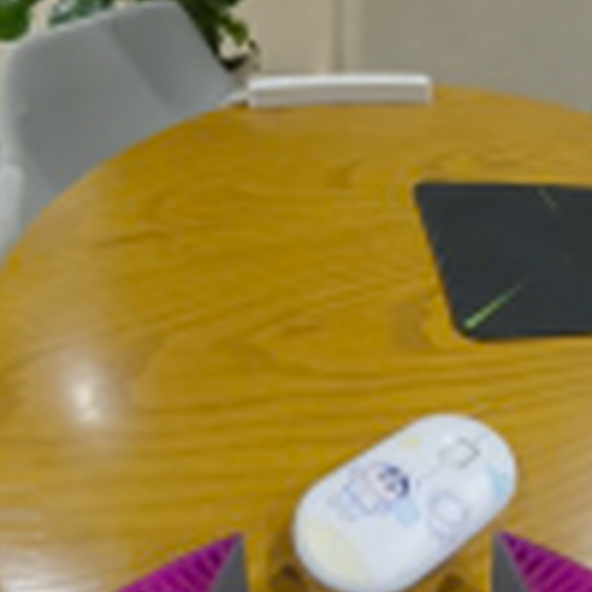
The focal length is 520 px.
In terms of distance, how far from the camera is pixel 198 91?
3.860ft

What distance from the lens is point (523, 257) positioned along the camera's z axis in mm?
352

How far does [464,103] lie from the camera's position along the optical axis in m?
0.63

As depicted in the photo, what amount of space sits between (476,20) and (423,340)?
0.97 metres

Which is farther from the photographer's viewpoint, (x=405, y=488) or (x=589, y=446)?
(x=589, y=446)

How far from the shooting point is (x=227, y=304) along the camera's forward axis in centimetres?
33.9

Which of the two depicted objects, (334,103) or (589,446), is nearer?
(589,446)

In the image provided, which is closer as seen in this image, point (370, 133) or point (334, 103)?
point (370, 133)

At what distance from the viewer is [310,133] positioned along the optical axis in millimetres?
560

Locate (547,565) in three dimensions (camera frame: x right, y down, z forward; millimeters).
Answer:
(67, 73, 116)

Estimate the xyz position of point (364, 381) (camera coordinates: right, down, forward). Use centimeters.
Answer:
(3.7, 4.7, 27.9)

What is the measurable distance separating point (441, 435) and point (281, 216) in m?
0.25

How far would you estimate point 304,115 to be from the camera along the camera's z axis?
0.61 meters

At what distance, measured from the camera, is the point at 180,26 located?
113.0 cm

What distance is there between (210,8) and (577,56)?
1.12 meters

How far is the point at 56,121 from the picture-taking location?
1.03m

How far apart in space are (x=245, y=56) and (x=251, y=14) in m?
1.61

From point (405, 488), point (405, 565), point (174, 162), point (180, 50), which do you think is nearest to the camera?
point (405, 565)

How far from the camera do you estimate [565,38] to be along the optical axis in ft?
3.20

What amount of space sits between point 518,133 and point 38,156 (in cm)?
96.8

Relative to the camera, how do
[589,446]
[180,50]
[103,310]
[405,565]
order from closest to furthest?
[405,565] → [589,446] → [103,310] → [180,50]

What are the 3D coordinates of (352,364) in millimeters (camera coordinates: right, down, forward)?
(31, 38, 290)

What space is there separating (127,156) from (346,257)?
0.33m
